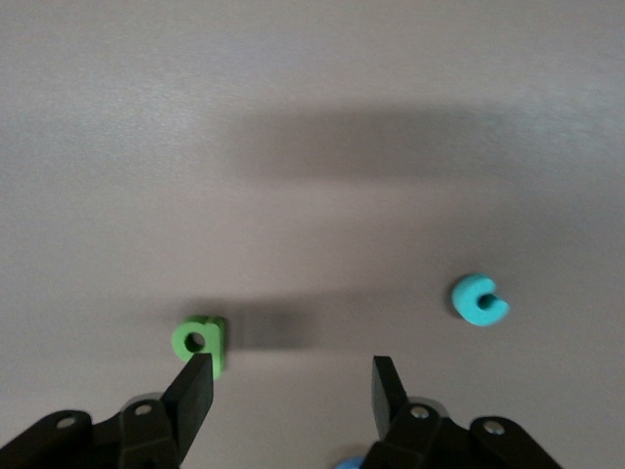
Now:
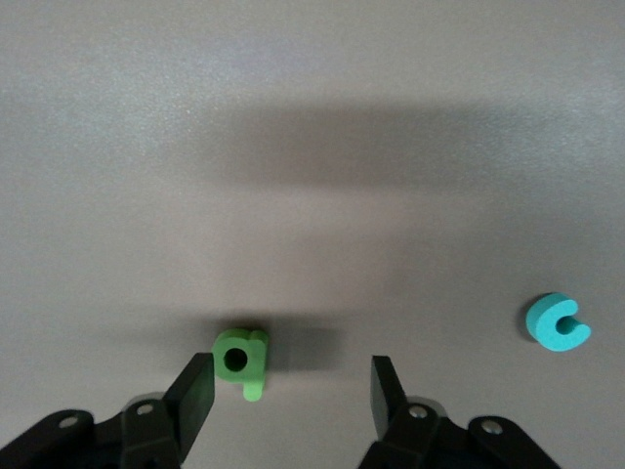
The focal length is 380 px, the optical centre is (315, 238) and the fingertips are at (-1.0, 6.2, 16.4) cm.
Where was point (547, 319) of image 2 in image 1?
[470, 297]
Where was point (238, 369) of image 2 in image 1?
[197, 350]
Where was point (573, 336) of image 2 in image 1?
[494, 312]
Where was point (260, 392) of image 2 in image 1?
[218, 370]
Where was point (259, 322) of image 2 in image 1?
[225, 308]
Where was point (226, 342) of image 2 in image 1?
[185, 327]
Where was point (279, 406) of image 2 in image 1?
[240, 383]
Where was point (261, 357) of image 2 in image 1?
[217, 339]
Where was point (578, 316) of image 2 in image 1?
[497, 293]
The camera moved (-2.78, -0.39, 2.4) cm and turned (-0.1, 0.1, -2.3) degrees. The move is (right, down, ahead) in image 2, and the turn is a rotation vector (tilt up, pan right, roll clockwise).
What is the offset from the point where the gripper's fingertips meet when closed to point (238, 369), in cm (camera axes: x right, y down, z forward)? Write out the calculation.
Match in image 1: (197, 350)
Lens distortion: small
Corrected for the turn = (197, 350) rotated by (0.1, -0.1, 2.3) degrees = (192, 345)
Disparity in x = 192 − 238 = -46 px
Pixels from centre = 192 − 315 = -123 px
Depth = (focal length × move right − pixels from centre × move ahead) / disparity = (380 × (-2.78) − (-123) × 2.4) / (-46) = (-1056.4 − (-295.2)) / (-46) = -761.2 / (-46) = 16.5 cm
Right of the camera = (x − centre x) × depth / focal length = (238 − 315) × 16.5 / 380 = -3.3 cm
Down from the camera = (y − centre y) × depth / focal length = (369 − 238) × 16.5 / 380 = 5.7 cm
From the fingertips = (right, down, depth) − fingertips = (-3.3, 5.7, 16.5) − (-1.0, 6.2, 16.4) = (-2.3, -0.5, 0.1) cm
Between the fingers? maybe
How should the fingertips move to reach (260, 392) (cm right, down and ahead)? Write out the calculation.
Match in image 1: (218, 370)
Lens distortion: small
Corrected for the turn = (218, 370) rotated by (0.1, -0.1, 2.3) degrees = (212, 365)
Disparity in x = 212 − 260 = -48 px
Pixels from centre = 212 − 315 = -103 px
Depth = (focal length × move right − pixels from centre × move ahead) / disparity = (380 × (-2.78) − (-103) × 2.4) / (-48) = (-1056.4 − (-247.2)) / (-48) = -809.2 / (-48) = 16.9 cm
Right of the camera = (x − centre x) × depth / focal length = (260 − 315) × 16.9 / 380 = -2.4 cm
Down from the camera = (y − centre y) × depth / focal length = (392 − 238) × 16.9 / 380 = 6.8 cm
From the fingertips = (right, down, depth) − fingertips = (-2.4, 6.8, 16.9) − (-1.0, 6.2, 16.4) = (-1.4, 0.6, 0.5) cm
Between the fingers? yes
